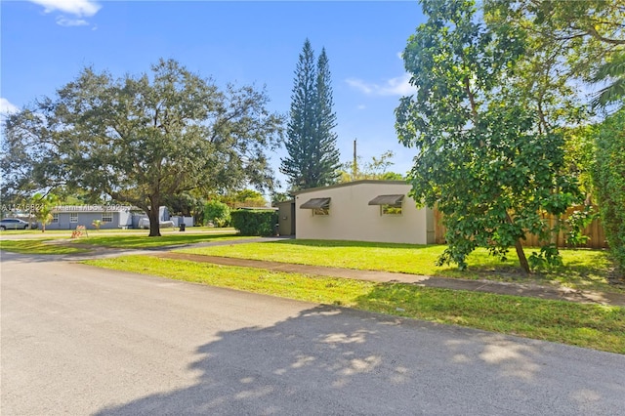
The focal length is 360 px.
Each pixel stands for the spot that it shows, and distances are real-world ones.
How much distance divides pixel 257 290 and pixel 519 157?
5368 mm

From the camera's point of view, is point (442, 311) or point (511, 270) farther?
point (511, 270)

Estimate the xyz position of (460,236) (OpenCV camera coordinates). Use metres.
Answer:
(3.01, 0.59, 7.36)

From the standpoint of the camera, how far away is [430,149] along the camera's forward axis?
723cm

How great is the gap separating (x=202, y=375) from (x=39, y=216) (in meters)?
39.6

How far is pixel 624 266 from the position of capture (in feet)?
20.8

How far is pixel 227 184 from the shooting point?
809 inches

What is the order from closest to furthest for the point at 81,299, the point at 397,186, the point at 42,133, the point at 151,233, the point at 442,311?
the point at 442,311 < the point at 81,299 < the point at 397,186 < the point at 42,133 < the point at 151,233

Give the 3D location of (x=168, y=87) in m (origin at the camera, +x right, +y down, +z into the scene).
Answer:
(-7.90, -6.61, 19.84)

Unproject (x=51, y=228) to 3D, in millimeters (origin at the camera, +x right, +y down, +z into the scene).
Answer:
(-29814, 2396, 41312)

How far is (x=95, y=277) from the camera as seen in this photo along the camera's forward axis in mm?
8242

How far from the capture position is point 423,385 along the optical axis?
2.83m

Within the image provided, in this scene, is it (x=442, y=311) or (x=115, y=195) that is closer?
(x=442, y=311)

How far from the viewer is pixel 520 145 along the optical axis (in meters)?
6.71

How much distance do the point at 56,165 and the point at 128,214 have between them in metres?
29.8

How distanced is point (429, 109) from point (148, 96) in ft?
55.6

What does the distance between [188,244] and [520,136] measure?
579 inches

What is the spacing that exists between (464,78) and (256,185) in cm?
1649

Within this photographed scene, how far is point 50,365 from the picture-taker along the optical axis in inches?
130

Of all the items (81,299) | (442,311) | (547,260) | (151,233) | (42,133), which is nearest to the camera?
(442,311)

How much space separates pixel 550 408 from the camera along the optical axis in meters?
2.46

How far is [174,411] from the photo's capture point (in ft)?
8.18

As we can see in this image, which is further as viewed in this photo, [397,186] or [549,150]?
[397,186]
